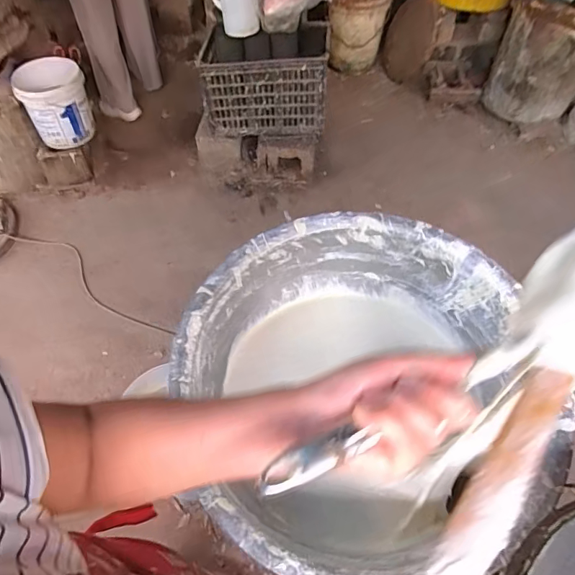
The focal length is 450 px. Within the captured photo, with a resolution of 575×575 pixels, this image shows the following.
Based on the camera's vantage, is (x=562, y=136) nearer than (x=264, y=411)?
No

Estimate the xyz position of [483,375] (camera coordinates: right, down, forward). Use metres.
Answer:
(0.133, 0.060, 0.315)

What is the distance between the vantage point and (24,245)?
1.765 meters

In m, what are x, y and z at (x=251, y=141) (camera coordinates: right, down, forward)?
(-0.153, -0.612, 1.897)

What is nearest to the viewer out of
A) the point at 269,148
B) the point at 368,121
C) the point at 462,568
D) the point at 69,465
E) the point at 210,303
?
the point at 462,568

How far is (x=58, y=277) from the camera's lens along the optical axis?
168.9cm

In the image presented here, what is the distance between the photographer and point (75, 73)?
1.772m

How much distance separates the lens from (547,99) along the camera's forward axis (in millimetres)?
1951

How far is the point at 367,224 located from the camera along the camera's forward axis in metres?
0.771

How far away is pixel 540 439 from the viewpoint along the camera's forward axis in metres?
0.293

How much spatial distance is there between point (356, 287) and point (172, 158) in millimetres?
1489

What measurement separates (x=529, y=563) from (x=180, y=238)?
160.1cm

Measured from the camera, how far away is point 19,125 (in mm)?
1760

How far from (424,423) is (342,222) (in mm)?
541

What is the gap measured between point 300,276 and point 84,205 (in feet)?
4.818

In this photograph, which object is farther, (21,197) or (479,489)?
(21,197)

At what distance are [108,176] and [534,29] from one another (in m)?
1.846

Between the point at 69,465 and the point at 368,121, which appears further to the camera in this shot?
the point at 368,121

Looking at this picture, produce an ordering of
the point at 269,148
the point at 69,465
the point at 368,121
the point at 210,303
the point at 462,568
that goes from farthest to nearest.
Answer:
1. the point at 368,121
2. the point at 269,148
3. the point at 210,303
4. the point at 69,465
5. the point at 462,568

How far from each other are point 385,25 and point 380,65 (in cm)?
18.4

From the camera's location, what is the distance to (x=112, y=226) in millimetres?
1876

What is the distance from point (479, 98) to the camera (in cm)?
216.8

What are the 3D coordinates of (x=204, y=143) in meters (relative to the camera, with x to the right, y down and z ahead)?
(-0.360, -0.621, 1.939)
